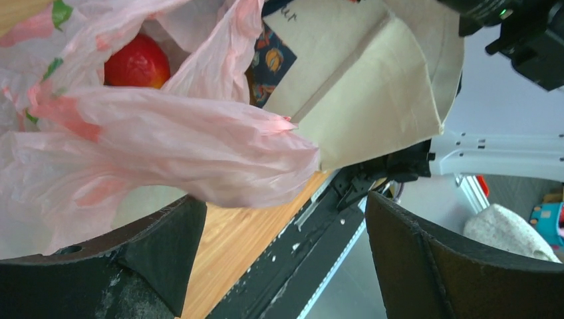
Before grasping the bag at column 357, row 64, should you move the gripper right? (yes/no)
yes

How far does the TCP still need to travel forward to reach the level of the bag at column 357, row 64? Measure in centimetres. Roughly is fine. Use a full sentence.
The forward distance from the fingertips along the gripper's pointing direction to the bag at column 357, row 64 is 18 centimetres.

